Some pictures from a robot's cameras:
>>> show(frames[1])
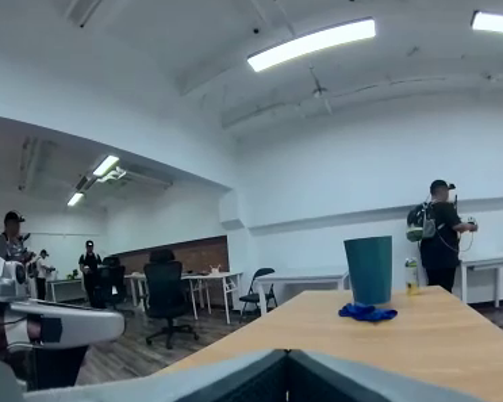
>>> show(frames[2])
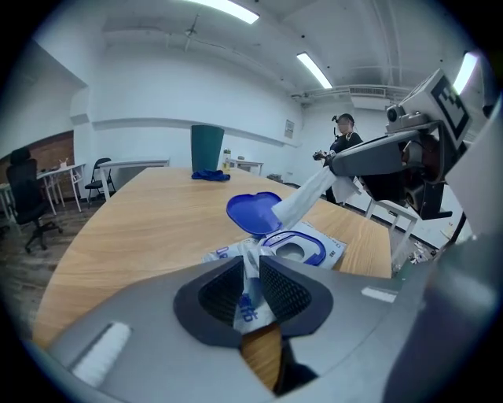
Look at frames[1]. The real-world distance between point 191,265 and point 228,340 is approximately 3.72 meters.
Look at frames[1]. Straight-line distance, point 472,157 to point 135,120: 4.07 meters.
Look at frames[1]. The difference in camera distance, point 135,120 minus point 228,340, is 1.62 meters.
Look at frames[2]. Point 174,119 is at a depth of 1.81 meters.
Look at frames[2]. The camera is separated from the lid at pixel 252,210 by 0.19 meters.
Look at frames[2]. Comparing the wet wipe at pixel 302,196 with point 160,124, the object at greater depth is point 160,124.
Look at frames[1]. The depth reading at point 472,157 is 1.79 meters.
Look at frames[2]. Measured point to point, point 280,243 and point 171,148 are 2.78 meters apart.
